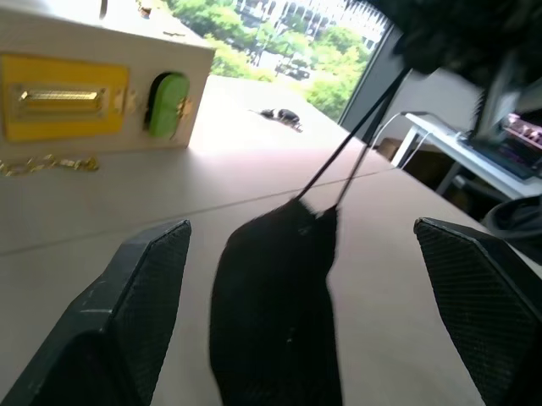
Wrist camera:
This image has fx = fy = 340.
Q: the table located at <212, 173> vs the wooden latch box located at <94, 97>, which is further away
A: table
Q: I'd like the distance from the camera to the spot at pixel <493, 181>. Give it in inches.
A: 42
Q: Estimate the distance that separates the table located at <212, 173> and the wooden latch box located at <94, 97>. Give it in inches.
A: 5
